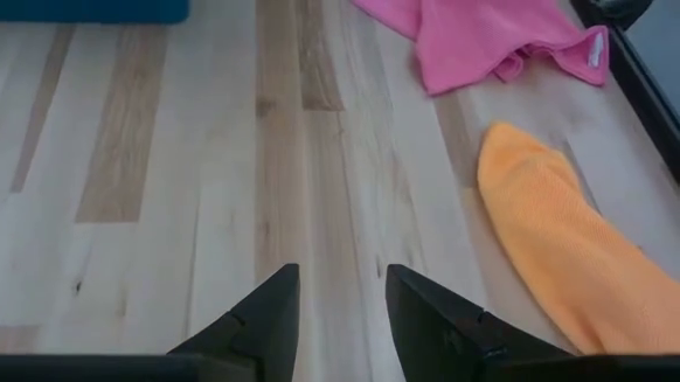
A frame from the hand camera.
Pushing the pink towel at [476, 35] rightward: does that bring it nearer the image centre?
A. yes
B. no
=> B
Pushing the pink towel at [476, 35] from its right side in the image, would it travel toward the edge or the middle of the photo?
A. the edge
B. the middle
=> B
